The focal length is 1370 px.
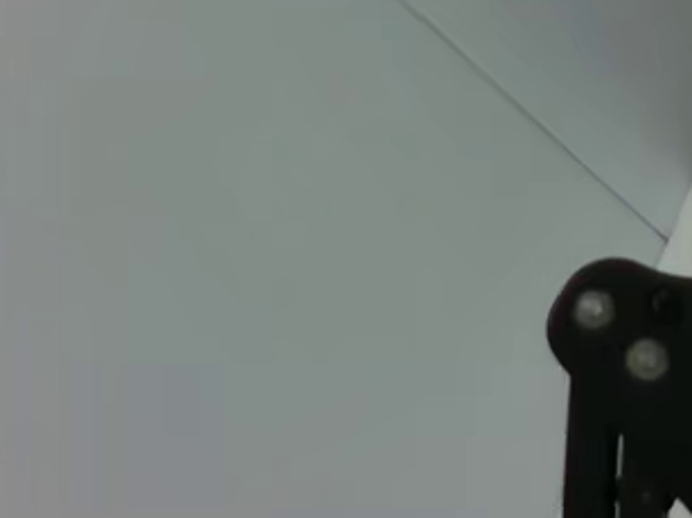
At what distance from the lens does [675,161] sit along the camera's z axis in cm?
73.9

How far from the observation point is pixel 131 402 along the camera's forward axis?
1.643 feet

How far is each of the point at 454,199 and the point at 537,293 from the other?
58mm

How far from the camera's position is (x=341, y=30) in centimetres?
64.3

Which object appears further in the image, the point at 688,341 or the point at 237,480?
the point at 237,480

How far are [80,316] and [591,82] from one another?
1.114 ft

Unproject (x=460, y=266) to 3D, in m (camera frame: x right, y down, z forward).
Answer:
(0.051, 0.003, 0.620)

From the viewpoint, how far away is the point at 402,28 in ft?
2.19

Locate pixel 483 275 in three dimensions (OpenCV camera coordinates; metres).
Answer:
(0.062, 0.007, 0.626)

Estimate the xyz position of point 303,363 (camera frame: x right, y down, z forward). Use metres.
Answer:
(-0.017, 0.042, 0.550)

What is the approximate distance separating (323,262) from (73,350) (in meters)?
0.12

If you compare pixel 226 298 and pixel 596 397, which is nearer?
pixel 596 397

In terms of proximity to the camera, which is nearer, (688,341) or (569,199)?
(688,341)

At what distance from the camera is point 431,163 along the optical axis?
2.094 feet

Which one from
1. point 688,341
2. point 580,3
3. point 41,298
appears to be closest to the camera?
point 688,341

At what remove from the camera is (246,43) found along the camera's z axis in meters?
0.61

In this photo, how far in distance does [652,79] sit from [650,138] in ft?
0.14

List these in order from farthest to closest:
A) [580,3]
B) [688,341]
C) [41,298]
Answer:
1. [580,3]
2. [41,298]
3. [688,341]

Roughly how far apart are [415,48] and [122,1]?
0.16 m

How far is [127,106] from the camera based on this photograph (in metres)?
0.56

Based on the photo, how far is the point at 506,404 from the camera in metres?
0.60

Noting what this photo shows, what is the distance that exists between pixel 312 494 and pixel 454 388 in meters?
0.09

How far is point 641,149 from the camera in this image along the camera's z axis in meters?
0.73
